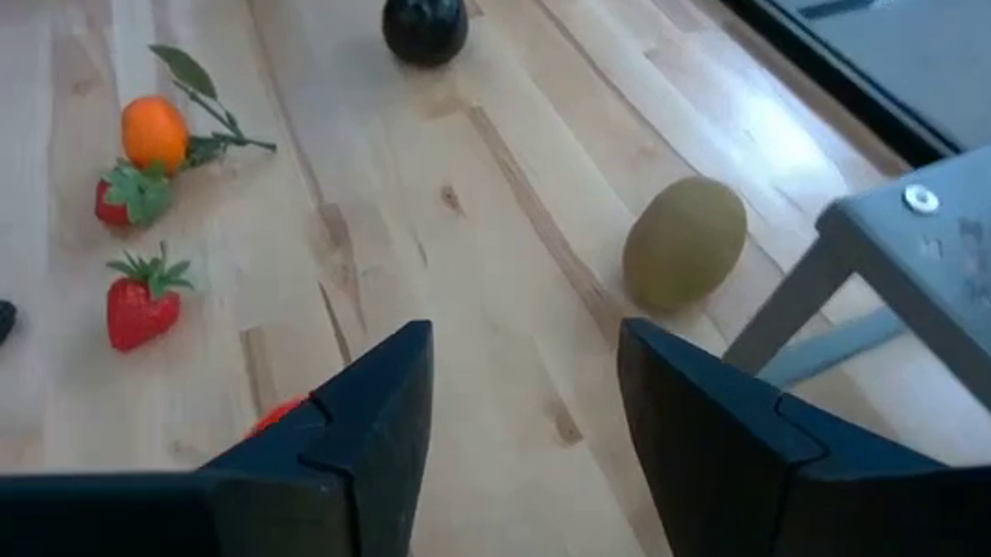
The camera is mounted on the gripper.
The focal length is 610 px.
Suppose the brown kiwi gets bumped leftward in the photo. Does that move it toward the centre? yes
To tow the brown kiwi toward the nearer side edge of the picture, do you pull it left? no
Switching this landscape shot to portrait by rotating it 90 degrees to the right, is the dark round plum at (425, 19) above or below the strawberry at (143, 299)? below
In a 180-degree rotated copy of this photo, is the gripper to the right of the dark round plum? no
A graduated filter darkens the photo progressively toward its top edge. Which of the dark round plum or the strawberry at (143, 299) gets darkened more? the dark round plum
